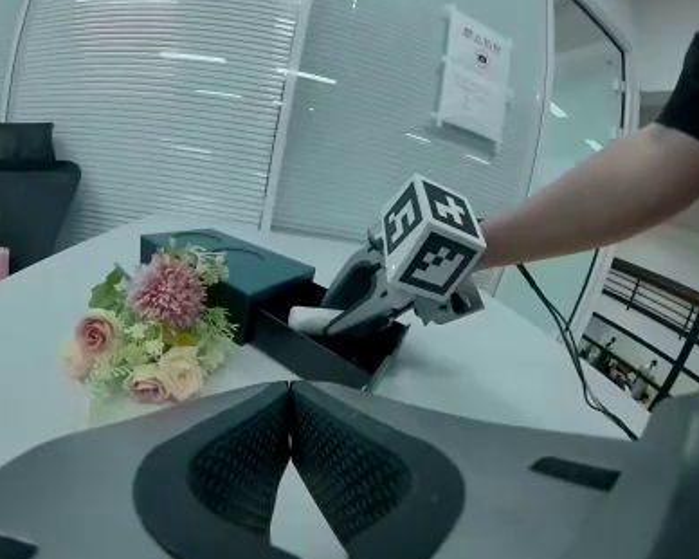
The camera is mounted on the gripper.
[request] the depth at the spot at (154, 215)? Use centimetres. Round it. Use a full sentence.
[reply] The distance from the camera to the spot at (154, 215) is 72cm.
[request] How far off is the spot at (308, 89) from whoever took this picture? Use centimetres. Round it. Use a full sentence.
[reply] The distance between the lens and the spot at (308, 89) is 76cm.
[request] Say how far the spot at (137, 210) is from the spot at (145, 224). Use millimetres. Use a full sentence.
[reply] The actual distance between the spot at (137, 210) and the spot at (145, 224) is close to 206mm.
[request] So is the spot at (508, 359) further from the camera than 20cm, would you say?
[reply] Yep
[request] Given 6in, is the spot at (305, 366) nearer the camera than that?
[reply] Nope
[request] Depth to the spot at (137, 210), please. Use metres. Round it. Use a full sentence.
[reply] The camera is separated from the spot at (137, 210) by 0.72m.
